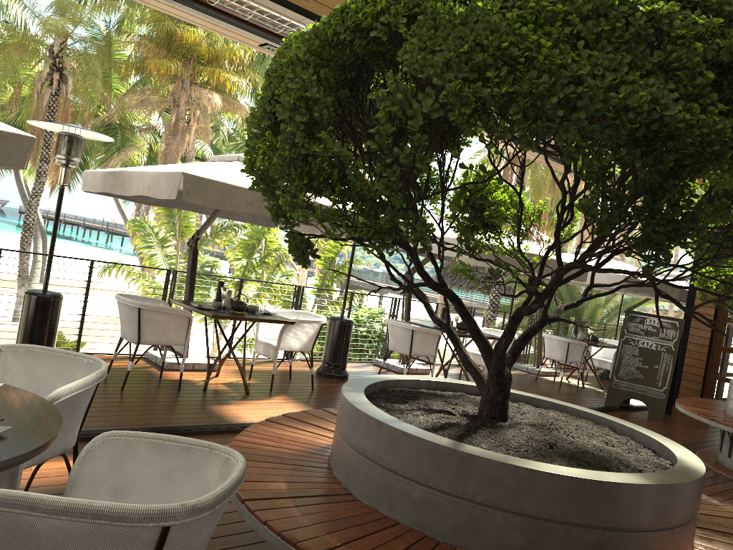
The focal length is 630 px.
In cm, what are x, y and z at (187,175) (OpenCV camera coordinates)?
(-132, -64, 467)

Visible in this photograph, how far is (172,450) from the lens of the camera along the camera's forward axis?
2.10m

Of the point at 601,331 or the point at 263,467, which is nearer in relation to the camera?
the point at 263,467

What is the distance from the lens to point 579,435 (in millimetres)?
2813

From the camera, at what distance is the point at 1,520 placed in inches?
62.7

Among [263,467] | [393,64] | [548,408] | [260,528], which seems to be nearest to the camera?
[260,528]

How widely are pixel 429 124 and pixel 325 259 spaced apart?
37.5ft

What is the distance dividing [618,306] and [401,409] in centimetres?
1525

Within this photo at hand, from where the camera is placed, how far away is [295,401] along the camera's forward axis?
6.13m

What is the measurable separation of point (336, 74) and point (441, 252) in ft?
4.87

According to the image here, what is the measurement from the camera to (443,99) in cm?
167

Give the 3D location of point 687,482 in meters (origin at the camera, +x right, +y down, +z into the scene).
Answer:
(1.18, 0.81, 2.34)

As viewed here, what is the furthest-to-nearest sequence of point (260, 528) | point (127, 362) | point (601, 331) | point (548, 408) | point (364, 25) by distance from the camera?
point (601, 331) → point (127, 362) → point (548, 408) → point (260, 528) → point (364, 25)

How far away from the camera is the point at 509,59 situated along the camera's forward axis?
169cm

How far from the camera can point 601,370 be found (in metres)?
11.5

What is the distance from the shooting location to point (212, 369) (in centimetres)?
606

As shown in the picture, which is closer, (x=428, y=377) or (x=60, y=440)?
(x=60, y=440)

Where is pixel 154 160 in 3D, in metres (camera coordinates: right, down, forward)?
(-9.52, -4.58, 28.48)

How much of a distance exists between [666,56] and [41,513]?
1.90m

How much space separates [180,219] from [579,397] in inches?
333

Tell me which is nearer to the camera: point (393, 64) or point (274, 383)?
point (393, 64)

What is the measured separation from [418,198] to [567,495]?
1.21 metres

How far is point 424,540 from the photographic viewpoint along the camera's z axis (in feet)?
7.29
